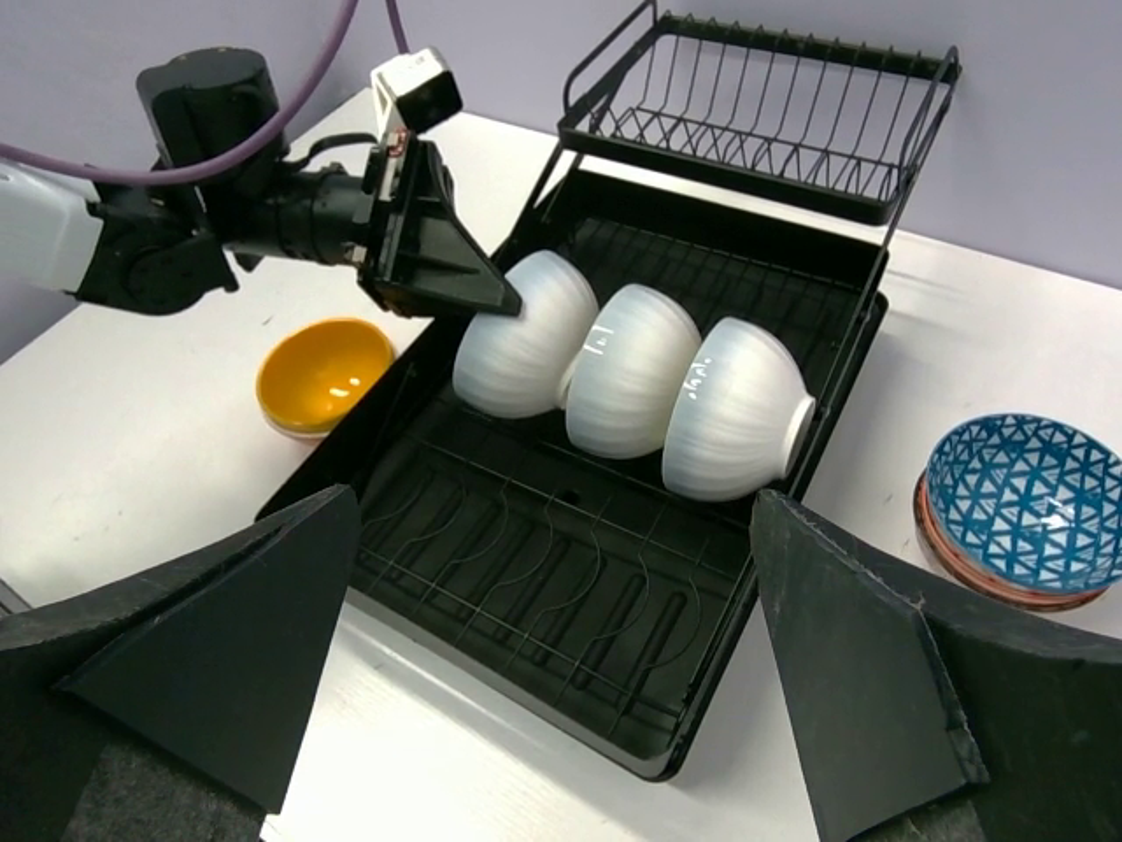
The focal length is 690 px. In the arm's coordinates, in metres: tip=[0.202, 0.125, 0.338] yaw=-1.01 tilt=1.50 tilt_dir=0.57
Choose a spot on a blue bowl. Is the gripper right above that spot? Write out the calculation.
Blue bowl: at (1022, 486)
Where the gripper would land: (635, 759)
Gap right in the picture: about 0.263 m
Gap up in the picture: about 0.157 m
Picture right, in the arm's axes = (cos(yaw), sin(yaw)) = (cos(-1.01), sin(-1.01)) = (0.532, -0.847)
Picture up, in the arm's axes = (-sin(yaw), cos(yaw)) = (0.847, 0.532)
Move = gap right * picture right + gap up * picture up = 0.263 * (0.532, -0.847) + 0.157 * (0.847, 0.532) = (0.273, -0.139) m
Goal = tip + move = (0.202, 0.125) + (0.273, -0.139) = (0.475, -0.014) m
Distance to move = sqrt(0.273^2 + (-0.139)^2) = 0.306 m
Lined up (within 0.02 m)? 0.306 >= 0.02, so no
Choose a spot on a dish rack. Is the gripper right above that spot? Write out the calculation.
Dish rack: at (589, 592)
Where the gripper would land: (635, 759)
Gap right in the picture: about -0.027 m
Gap up in the picture: about 0.104 m
Picture right, in the arm's axes = (cos(yaw), sin(yaw)) = (cos(-1.01), sin(-1.01)) = (0.532, -0.847)
Picture up, in the arm's axes = (-sin(yaw), cos(yaw)) = (0.847, 0.532)
Move = gap right * picture right + gap up * picture up = -0.027 * (0.532, -0.847) + 0.104 * (0.847, 0.532) = (0.074, 0.078) m
Goal = tip + move = (0.202, 0.125) + (0.074, 0.078) = (0.276, 0.203) m
Distance to move = sqrt(0.074^2 + 0.078^2) = 0.108 m
Lined up (within 0.02 m)? 0.108 >= 0.02, so no
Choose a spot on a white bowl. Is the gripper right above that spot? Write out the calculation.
White bowl: at (640, 346)
Where the gripper would land: (635, 759)
Gap right in the picture: about 0.019 m
Gap up in the picture: about 0.207 m
Picture right, in the arm's axes = (cos(yaw), sin(yaw)) = (cos(-1.01), sin(-1.01)) = (0.532, -0.847)
Picture up, in the arm's axes = (-sin(yaw), cos(yaw)) = (0.847, 0.532)
Move = gap right * picture right + gap up * picture up = 0.019 * (0.532, -0.847) + 0.207 * (0.847, 0.532) = (0.185, 0.094) m
Goal = tip + move = (0.202, 0.125) + (0.185, 0.094) = (0.387, 0.219) m
Distance to move = sqrt(0.185^2 + 0.094^2) = 0.208 m
Lined up (within 0.02 m)? 0.208 >= 0.02, so no
